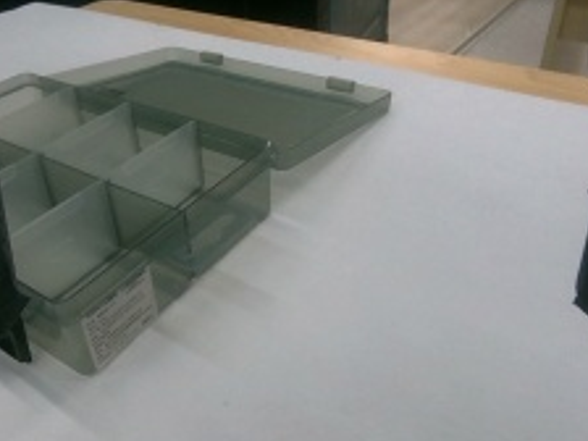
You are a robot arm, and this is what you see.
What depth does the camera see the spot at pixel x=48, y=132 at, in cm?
Approx. 32.6 centimetres

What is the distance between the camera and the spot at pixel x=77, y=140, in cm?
Approx. 28.9 centimetres

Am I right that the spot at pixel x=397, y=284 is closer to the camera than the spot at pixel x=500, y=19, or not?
Yes

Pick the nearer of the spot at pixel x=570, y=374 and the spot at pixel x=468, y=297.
The spot at pixel x=570, y=374

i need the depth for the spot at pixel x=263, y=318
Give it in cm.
Approx. 23.9 centimetres

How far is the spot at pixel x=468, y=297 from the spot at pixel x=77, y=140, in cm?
Approx. 20.4 centimetres

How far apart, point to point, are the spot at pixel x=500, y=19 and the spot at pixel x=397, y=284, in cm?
Approx. 280.5 centimetres

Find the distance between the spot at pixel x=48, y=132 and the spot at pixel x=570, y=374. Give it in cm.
Approx. 28.9 centimetres

